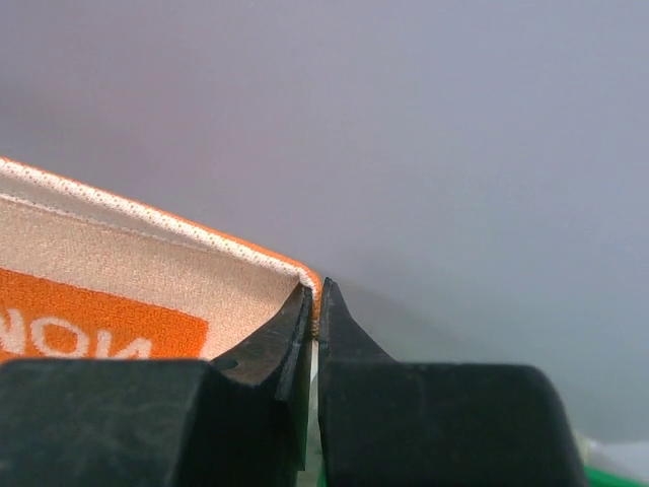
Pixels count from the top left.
> What's the z-distance of the spot at (41, 350) from the camera?
(A) 0.562 m
(B) 0.187 m
(C) 0.108 m
(D) 0.324 m
(B)
> Give me the depth of the spot at (204, 223).
(A) 0.308 m
(B) 0.094 m
(C) 0.170 m
(D) 0.559 m
(A)
> Would you say the spot at (417, 121) sits under 0.4 m away from the camera?
(A) No
(B) Yes
(B)
> At what distance from the camera does the spot at (530, 423) appear?
(A) 0.059 m
(B) 0.116 m
(C) 0.228 m
(D) 0.030 m
(D)
> Can you tell how far the spot at (600, 99) is from the camera?
(A) 0.106 m
(B) 0.159 m
(B)
> Looking at this photo, what's the depth of the spot at (283, 248)?
(A) 0.191 m
(B) 0.498 m
(C) 0.309 m
(C)
